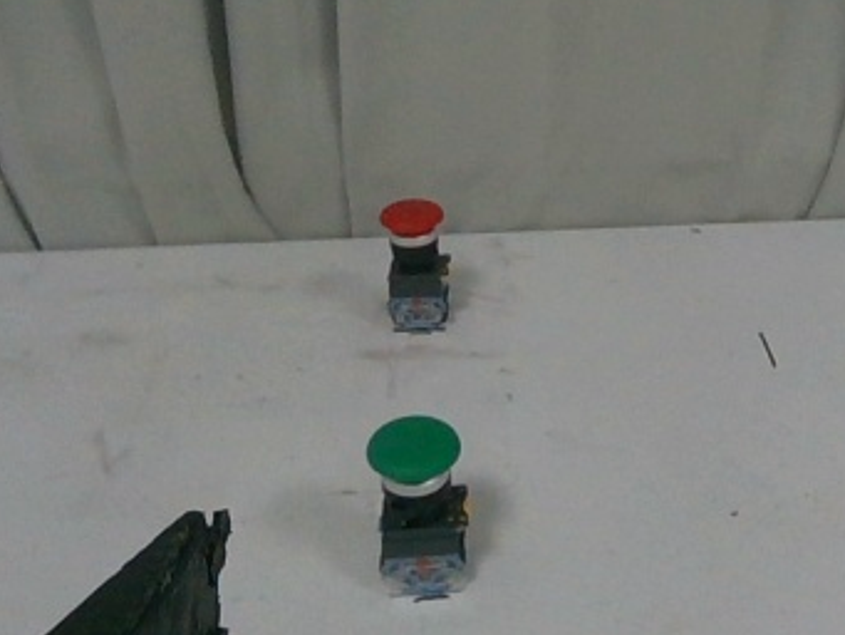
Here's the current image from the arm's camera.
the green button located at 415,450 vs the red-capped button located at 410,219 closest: The green button.
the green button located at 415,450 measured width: 3.8 cm.
